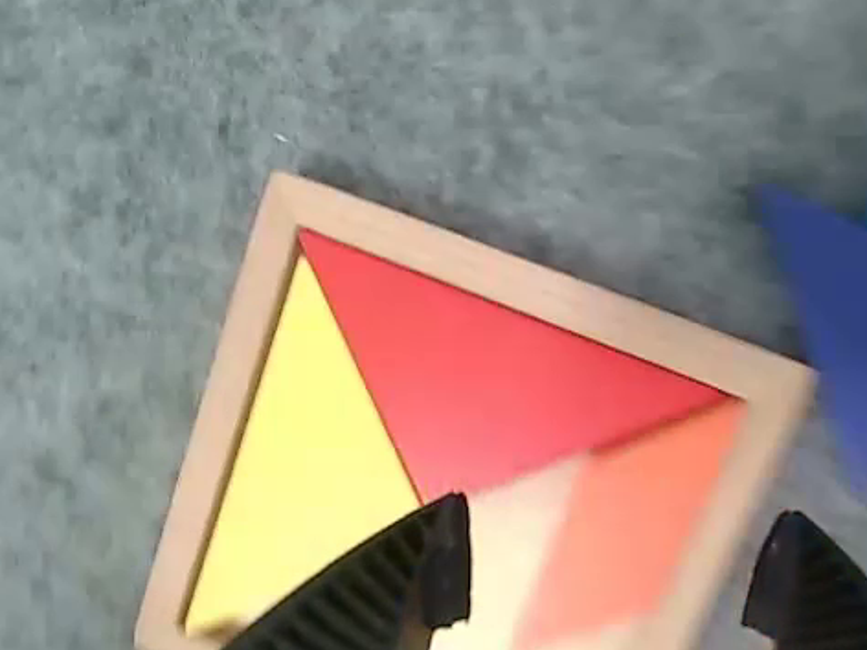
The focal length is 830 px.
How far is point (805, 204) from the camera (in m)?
0.159
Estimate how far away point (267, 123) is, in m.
0.188
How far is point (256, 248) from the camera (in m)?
0.187
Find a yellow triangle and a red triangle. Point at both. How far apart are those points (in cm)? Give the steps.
Yellow triangle: pixel (318, 481), depth ≈ 19.5 cm
Red triangle: pixel (485, 390), depth ≈ 17.6 cm
Gap in the image plane ≈ 4.6 cm
Depth gap = 19.5 − 17.6 = 1.9 cm
Total distance = √(gap in the image plane² + depth gap²) = √(4.6² + 1.9²) = 5.0 cm
